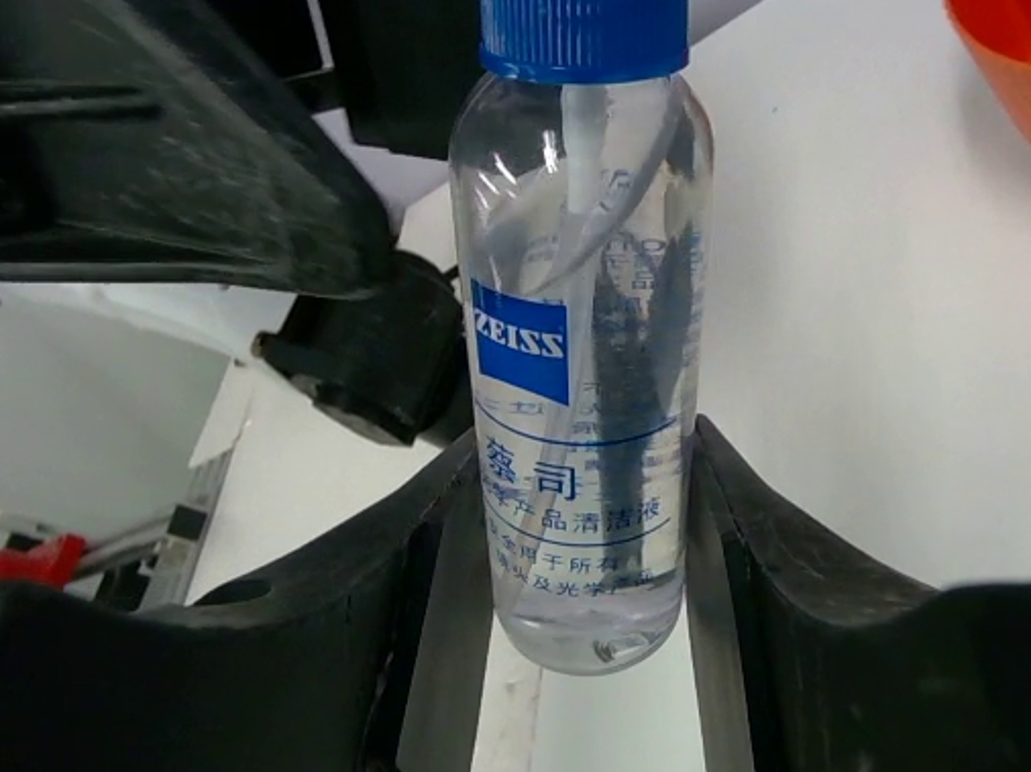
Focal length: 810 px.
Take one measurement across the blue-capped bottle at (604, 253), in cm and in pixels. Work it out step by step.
Physical span ≈ 3.0 cm
Endpoints: (459, 253), (703, 253)
Apparent span = 703 - 459 = 244 px
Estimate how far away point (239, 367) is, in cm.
92.7
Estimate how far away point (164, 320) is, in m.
0.396
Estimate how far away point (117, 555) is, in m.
0.780
